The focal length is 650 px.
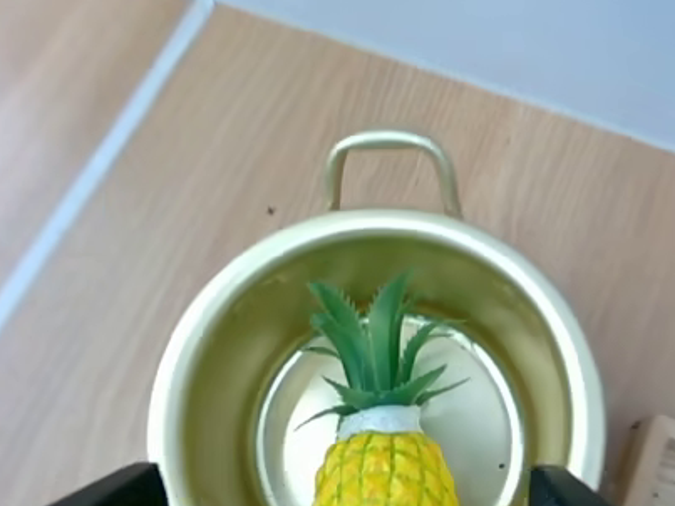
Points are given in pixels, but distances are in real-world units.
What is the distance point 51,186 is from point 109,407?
138 mm

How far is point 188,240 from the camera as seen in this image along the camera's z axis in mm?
362

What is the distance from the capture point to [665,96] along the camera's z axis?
1.018ft

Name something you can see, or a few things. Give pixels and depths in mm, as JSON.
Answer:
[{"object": "pot", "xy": [196, 359], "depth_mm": 255}]

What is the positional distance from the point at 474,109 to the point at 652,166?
10.2 centimetres

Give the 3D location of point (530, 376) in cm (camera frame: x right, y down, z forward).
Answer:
(8.2, 5.2, 26.5)

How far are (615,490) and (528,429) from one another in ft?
0.152

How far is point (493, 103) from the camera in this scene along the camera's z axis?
1.206 feet

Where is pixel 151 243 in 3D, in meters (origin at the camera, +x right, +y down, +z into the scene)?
(-0.098, -0.004, 0.365)

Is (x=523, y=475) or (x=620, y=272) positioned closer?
(x=523, y=475)

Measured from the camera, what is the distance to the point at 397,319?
0.898 feet

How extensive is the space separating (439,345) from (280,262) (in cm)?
9.0

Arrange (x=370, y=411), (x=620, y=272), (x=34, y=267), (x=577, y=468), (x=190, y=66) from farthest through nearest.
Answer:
(x=190, y=66), (x=34, y=267), (x=620, y=272), (x=370, y=411), (x=577, y=468)

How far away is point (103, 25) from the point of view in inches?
17.27

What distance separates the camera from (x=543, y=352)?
243 millimetres

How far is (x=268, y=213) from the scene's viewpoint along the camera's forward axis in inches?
14.20

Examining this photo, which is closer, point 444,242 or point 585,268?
point 444,242

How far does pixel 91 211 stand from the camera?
1.247ft
